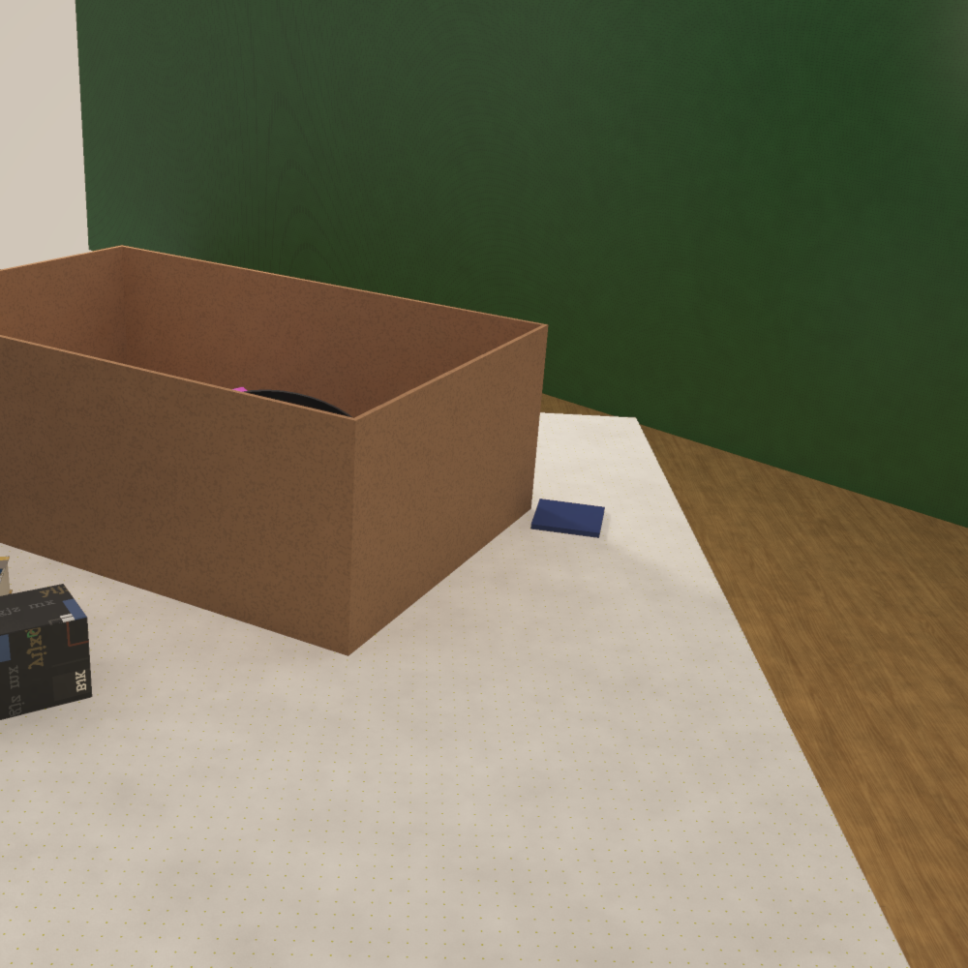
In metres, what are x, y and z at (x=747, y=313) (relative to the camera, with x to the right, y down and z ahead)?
(0.858, -0.556, 3.874)

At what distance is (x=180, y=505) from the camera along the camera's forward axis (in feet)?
3.555

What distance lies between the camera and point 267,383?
1496 mm

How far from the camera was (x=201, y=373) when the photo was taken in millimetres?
1538

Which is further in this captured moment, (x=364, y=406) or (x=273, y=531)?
(x=364, y=406)

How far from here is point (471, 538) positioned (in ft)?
4.089

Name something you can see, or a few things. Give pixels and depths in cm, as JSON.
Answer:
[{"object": "tile", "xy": [568, 518], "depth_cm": 135.4}]

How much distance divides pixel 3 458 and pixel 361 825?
573mm

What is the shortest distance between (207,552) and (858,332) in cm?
296.3

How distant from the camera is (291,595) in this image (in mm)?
1058

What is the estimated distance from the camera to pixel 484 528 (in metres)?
1.271

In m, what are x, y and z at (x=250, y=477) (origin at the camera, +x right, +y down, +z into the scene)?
(-0.204, -0.005, 1.037)

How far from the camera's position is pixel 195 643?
1.053 m

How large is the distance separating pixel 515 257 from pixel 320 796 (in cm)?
374.5

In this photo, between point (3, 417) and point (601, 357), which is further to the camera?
point (601, 357)

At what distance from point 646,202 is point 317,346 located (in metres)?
2.796

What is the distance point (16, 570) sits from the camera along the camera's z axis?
1.156m

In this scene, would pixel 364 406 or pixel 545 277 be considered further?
pixel 545 277
